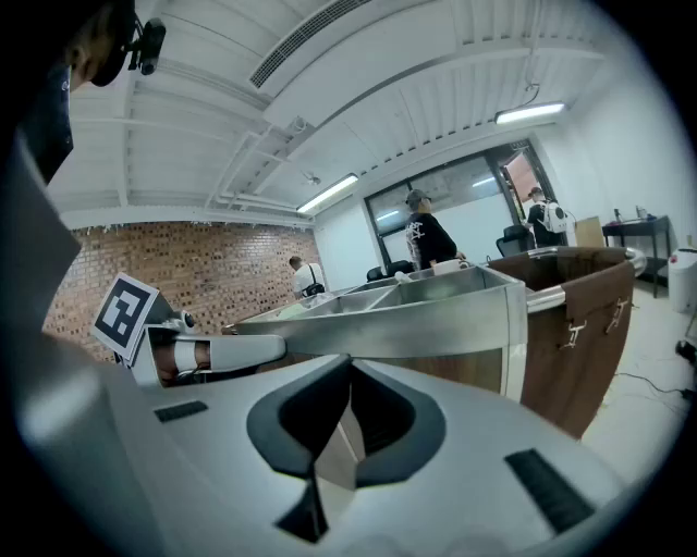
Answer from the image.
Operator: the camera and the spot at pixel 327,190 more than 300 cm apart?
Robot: nope
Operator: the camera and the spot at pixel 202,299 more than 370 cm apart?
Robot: nope
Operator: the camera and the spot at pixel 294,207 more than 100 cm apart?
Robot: yep
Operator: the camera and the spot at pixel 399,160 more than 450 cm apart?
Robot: nope
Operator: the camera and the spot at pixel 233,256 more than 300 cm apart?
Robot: nope
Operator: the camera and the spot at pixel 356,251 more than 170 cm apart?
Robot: yep
